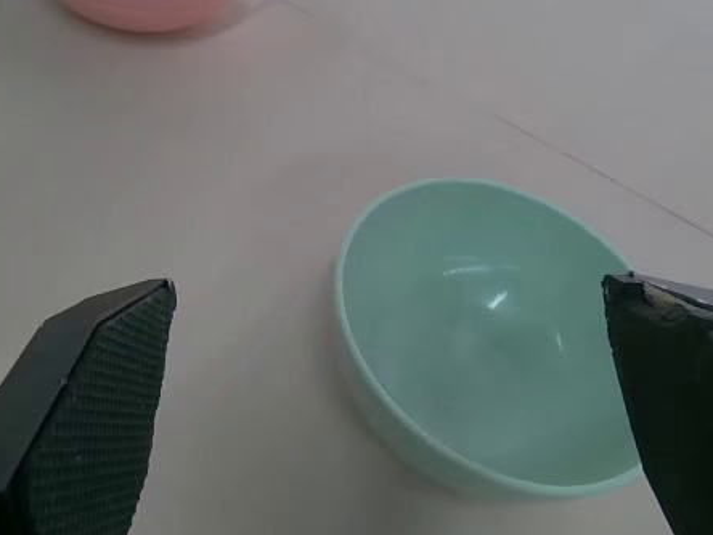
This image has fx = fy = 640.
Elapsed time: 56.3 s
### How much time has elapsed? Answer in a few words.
56.3 s

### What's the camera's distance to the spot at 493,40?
48.7 cm.

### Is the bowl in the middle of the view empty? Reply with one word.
Yes

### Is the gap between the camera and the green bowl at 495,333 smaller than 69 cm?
Yes.

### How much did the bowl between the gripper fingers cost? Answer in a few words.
Can't tell from the photo.

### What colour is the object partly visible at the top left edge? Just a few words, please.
Pink.

